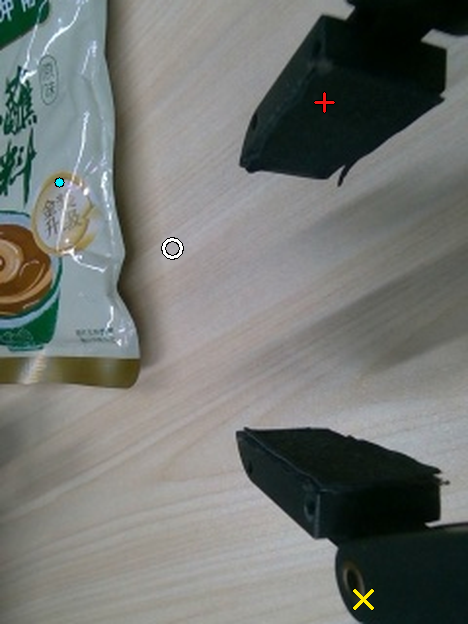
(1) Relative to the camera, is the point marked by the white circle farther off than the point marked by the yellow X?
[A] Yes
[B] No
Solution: A
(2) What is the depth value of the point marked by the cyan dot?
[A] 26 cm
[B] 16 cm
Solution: B
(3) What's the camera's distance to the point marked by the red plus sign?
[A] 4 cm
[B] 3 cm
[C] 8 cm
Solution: C
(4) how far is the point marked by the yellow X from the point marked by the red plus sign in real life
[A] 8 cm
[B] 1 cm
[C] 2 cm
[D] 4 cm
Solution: A
